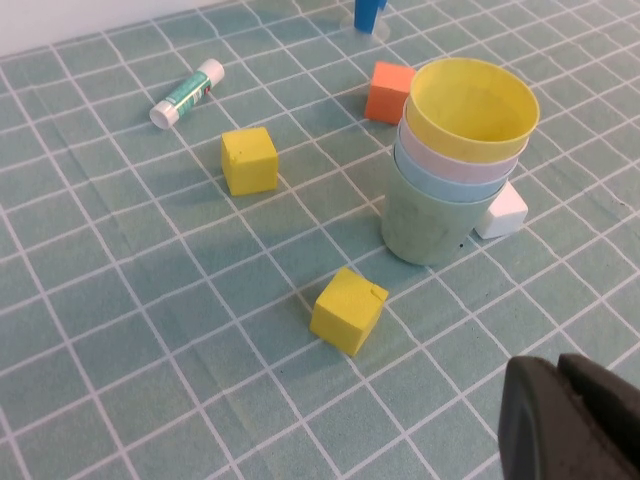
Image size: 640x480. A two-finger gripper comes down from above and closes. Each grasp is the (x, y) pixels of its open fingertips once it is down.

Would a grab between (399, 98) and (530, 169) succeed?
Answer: Yes

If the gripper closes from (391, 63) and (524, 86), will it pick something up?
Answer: No

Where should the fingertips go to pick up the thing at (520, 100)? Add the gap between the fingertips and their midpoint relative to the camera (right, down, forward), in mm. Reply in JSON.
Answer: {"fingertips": [[391, 106], [534, 159]], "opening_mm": 90, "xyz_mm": [84, -69, 367]}

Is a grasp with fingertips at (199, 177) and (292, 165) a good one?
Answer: Yes

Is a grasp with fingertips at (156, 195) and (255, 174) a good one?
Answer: No

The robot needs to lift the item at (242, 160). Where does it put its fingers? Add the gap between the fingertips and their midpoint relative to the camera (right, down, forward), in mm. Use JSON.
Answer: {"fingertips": [[210, 178], [282, 165]], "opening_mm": 58, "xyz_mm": [-57, -58, 469]}

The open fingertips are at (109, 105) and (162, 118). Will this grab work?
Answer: No

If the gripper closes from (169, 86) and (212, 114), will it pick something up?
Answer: Yes

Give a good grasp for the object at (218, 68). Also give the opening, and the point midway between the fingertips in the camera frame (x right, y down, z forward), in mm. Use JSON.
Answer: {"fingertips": [[163, 88], [218, 110]], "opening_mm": 52, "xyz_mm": [-111, -125, 517]}

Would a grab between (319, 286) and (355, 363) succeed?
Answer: Yes

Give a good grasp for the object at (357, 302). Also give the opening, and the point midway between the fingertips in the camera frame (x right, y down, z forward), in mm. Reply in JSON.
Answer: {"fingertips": [[308, 297], [384, 343]], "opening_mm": 58, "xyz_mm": [16, 48, 401]}

